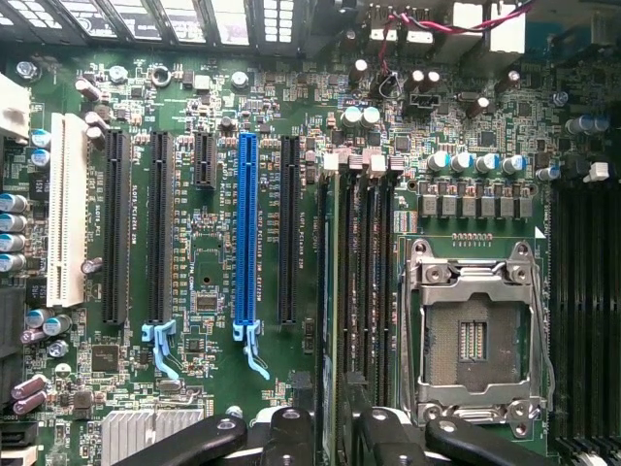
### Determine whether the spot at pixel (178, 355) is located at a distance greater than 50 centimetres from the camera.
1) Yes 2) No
2)

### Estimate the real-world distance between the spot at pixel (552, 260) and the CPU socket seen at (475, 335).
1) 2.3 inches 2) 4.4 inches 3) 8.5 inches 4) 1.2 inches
1)

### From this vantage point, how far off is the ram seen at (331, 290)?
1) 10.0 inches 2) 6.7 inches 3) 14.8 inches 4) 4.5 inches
2)

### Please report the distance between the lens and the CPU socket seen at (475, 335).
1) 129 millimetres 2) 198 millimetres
2)

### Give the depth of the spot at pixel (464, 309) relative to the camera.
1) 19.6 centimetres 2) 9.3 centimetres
1)

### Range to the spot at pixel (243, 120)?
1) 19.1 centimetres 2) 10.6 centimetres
1)

